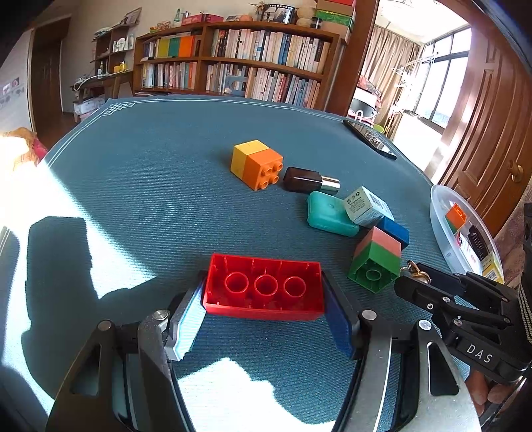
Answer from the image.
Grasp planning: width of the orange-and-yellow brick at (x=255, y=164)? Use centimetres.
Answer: In reality, the orange-and-yellow brick at (x=255, y=164) is 5.2 centimetres wide.
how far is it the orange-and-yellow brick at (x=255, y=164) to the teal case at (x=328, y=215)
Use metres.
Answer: The estimated distance from the teal case at (x=328, y=215) to the orange-and-yellow brick at (x=255, y=164) is 0.077 metres.
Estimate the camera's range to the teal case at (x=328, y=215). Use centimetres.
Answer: The depth of the teal case at (x=328, y=215) is 16.9 centimetres.
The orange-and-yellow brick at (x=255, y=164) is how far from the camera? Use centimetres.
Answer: The orange-and-yellow brick at (x=255, y=164) lies at roughly 17.5 centimetres from the camera.
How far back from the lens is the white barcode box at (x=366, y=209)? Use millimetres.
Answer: From where the picture was taken, the white barcode box at (x=366, y=209) is about 151 millimetres away.
